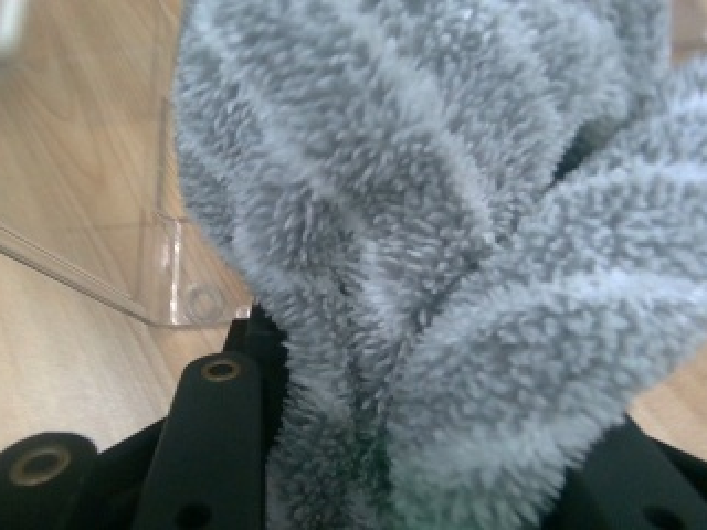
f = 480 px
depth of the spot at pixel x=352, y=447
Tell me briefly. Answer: Measured from the camera, the spot at pixel x=352, y=447 is 0.078 m away.
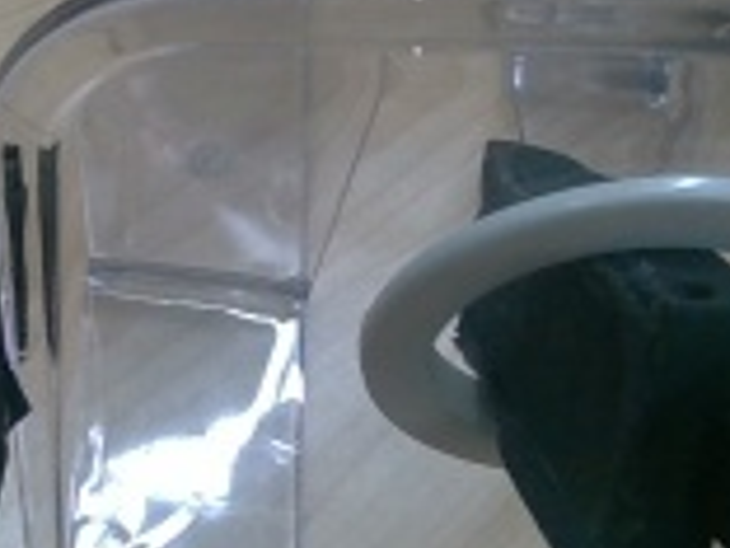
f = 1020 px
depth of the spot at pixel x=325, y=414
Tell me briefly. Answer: Measured from the camera, the spot at pixel x=325, y=414 is 0.210 m away.
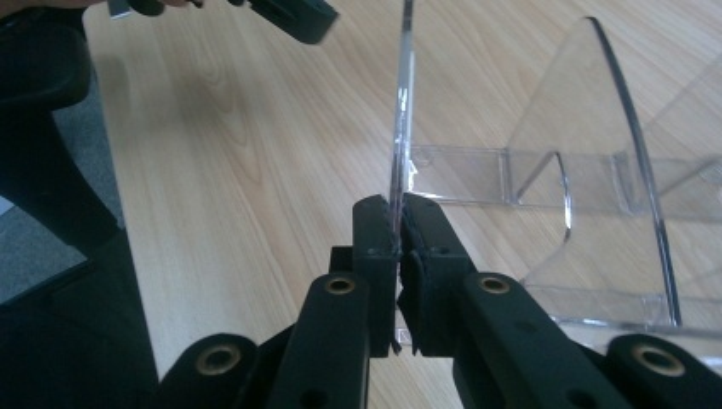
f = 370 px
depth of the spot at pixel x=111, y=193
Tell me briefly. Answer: Measured from the camera, the spot at pixel x=111, y=193 is 1.009 m away.
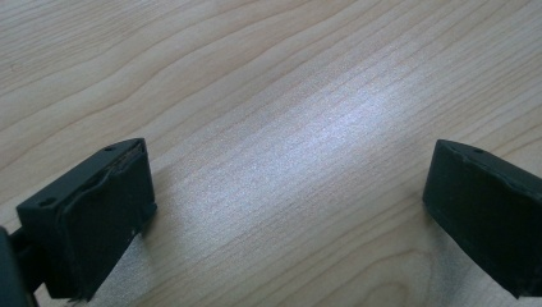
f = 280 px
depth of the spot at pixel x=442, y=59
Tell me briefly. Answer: Measured from the camera, the spot at pixel x=442, y=59 is 0.122 m away.
